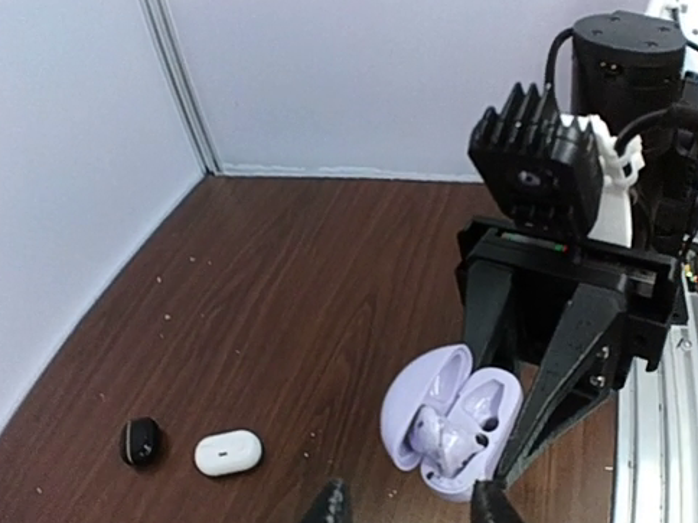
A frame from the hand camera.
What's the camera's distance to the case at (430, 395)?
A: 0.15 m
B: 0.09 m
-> A
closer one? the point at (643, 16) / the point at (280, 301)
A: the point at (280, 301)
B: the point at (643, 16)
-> B
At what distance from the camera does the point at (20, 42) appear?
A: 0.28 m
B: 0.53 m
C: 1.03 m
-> B
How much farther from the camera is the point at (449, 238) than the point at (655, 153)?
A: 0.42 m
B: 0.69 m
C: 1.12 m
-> A
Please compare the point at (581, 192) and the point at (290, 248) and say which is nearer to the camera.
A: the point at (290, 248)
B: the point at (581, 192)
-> B
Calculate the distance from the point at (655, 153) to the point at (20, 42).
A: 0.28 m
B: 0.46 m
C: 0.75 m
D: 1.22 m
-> C
